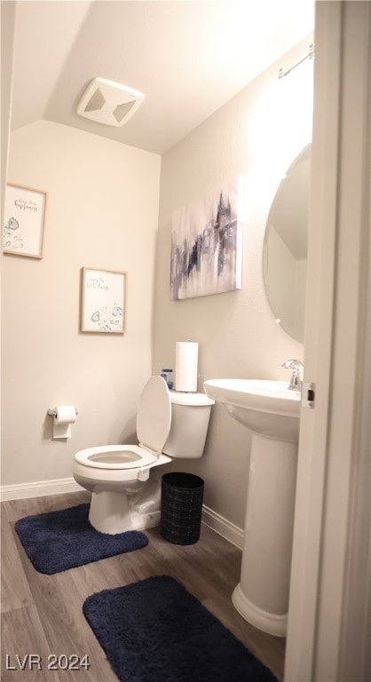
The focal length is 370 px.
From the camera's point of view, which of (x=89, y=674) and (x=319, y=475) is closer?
(x=319, y=475)

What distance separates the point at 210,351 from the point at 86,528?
1164 mm

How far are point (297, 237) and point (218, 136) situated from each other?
95 centimetres

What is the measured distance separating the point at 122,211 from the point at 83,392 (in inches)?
51.1

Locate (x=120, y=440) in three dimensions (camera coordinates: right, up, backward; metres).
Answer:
(-0.47, -0.71, -2.65)

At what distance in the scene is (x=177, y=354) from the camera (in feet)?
7.30

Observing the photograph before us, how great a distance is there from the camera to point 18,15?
1432mm

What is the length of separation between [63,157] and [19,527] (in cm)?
223

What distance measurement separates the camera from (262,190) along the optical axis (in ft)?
6.06

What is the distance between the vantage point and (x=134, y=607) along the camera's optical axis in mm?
1371

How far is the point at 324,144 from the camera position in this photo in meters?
0.84

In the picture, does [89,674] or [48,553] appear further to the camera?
[48,553]

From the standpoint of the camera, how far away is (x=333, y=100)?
0.83 meters

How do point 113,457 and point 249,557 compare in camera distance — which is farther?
point 113,457

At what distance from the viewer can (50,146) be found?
2381mm

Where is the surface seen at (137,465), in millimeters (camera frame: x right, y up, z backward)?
(-243, -627, -1864)

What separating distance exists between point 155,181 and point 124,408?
1.70 m

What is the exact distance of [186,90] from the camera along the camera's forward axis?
203 cm

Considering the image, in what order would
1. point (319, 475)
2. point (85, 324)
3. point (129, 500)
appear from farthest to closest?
point (85, 324) → point (129, 500) → point (319, 475)

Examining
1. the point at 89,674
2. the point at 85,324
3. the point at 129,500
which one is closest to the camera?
the point at 89,674

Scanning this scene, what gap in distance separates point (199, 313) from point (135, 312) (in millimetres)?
616

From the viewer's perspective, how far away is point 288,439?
4.11ft

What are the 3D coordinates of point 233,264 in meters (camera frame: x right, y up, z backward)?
(0.26, 0.41, -1.97)
